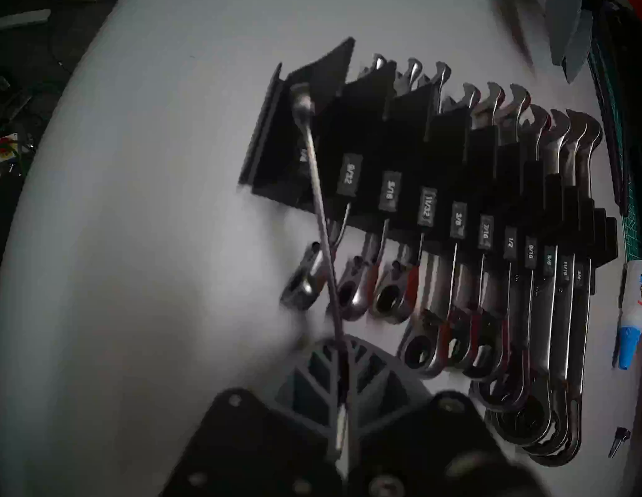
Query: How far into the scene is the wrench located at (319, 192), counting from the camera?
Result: 102 millimeters
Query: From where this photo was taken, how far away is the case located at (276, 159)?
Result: 115 millimeters
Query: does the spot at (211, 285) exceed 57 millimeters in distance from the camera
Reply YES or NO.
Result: YES
